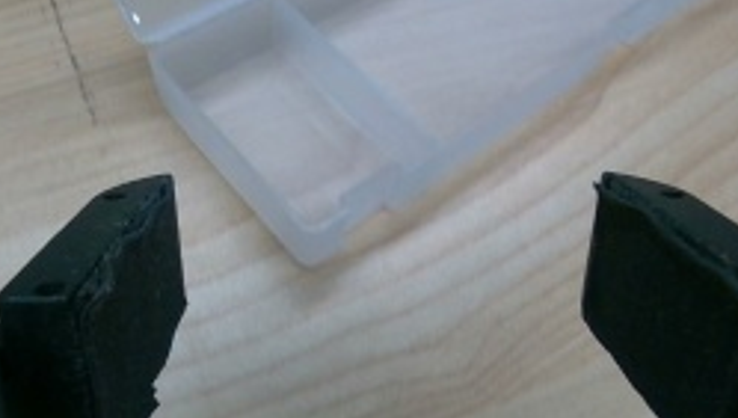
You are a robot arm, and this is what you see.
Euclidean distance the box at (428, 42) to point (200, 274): 106 mm
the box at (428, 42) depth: 210 mm
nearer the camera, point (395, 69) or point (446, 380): point (446, 380)
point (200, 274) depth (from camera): 158 mm
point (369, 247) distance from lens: 168 mm
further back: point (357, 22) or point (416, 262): point (357, 22)
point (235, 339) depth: 151 mm
